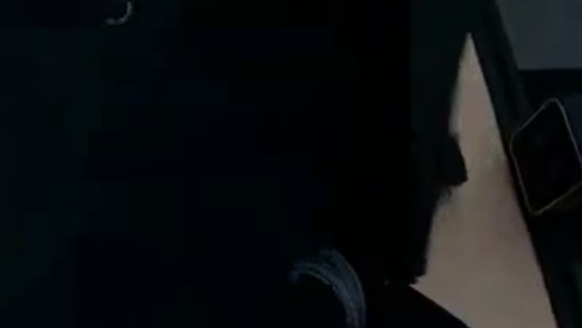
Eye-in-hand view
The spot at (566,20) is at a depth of 32.8 cm.
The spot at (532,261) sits 25.4 cm from the camera.
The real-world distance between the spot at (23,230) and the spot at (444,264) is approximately 21.0 cm.
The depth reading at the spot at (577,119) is 23.3 cm.
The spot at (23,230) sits 25.7 cm from the camera.
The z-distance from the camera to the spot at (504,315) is 24.2 cm.
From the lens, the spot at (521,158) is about 26.5 cm away.
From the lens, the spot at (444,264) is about 25.2 cm away.
